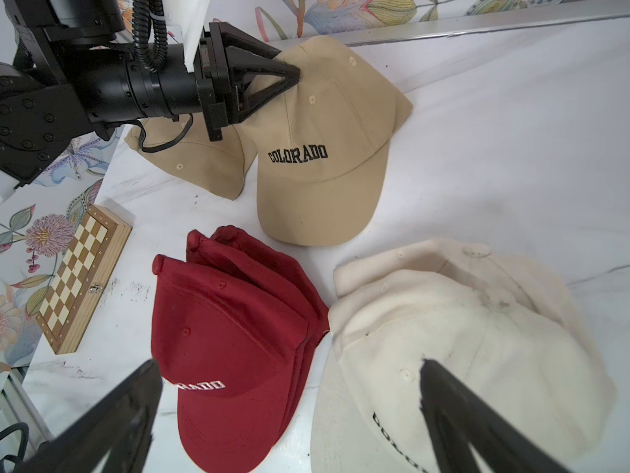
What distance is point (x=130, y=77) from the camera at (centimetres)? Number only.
19.8

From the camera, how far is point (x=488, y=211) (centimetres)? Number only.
27.5

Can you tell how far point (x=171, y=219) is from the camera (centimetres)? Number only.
43.2

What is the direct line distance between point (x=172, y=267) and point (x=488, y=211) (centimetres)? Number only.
29.5

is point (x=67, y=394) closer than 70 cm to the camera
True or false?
true

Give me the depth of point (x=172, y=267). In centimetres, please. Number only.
20.3

